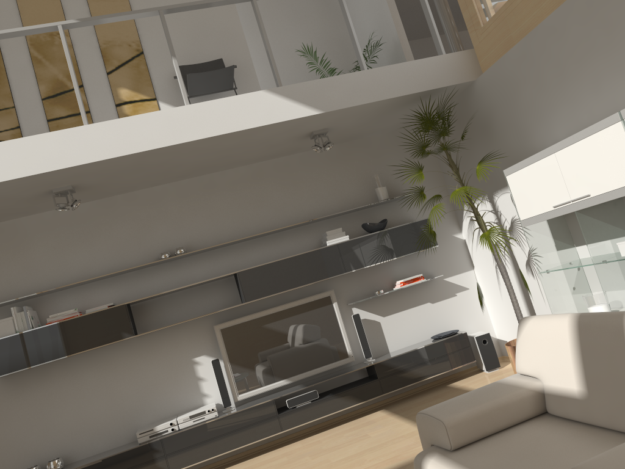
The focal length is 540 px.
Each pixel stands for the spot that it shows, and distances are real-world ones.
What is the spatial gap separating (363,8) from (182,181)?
133 inches

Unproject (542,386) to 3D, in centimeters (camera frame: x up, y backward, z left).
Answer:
(-71, -251, -107)

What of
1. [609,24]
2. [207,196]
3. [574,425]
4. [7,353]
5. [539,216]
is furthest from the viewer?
[207,196]

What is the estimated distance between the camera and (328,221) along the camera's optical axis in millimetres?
5605

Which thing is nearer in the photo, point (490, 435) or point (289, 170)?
point (490, 435)

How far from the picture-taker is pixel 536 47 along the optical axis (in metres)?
4.15

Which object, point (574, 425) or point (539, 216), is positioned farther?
point (539, 216)

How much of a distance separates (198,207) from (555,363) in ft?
12.4

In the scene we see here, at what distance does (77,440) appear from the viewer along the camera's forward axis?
188 inches

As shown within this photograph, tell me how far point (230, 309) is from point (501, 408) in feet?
10.7

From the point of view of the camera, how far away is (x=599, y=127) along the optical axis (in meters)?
3.29

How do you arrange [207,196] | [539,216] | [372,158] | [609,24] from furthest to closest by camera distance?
[372,158]
[207,196]
[539,216]
[609,24]

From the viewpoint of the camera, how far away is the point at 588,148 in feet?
11.2

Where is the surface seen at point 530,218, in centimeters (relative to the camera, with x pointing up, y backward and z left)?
(12, -413, -166)

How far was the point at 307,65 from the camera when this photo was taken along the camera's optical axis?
706 cm

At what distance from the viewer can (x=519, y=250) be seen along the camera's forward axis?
5.02 m

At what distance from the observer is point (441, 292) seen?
18.8 feet

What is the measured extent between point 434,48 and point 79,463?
9.36 m

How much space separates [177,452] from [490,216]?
3.62 meters

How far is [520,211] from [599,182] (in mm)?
855

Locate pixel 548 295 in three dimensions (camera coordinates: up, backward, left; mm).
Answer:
(-474, -4185, -1824)

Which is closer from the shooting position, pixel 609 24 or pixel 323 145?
pixel 609 24

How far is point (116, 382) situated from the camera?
4917mm
